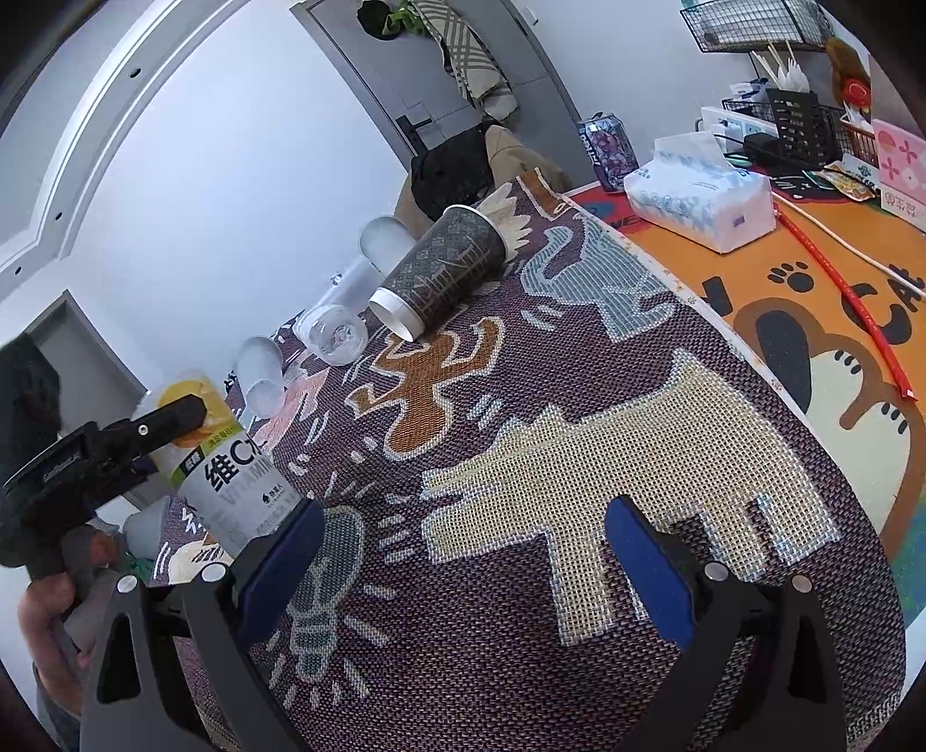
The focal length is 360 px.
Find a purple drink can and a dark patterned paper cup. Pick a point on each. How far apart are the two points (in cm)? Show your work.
Purple drink can: at (602, 134), depth ≈ 34.3 cm
Dark patterned paper cup: at (461, 251), depth ≈ 32.7 cm
Difference across the image ≈ 27.1 cm
Depth difference = 34.3 - 32.7 = 1.6 cm
Straight-line distance = √(difference across the image² + depth difference²) = √(27.1² + 1.6²) = 27.1 cm
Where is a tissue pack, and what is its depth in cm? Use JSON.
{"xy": [689, 191], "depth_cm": 21.7}
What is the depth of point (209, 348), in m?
2.02
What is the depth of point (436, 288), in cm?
32.6
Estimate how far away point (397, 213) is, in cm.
104.6
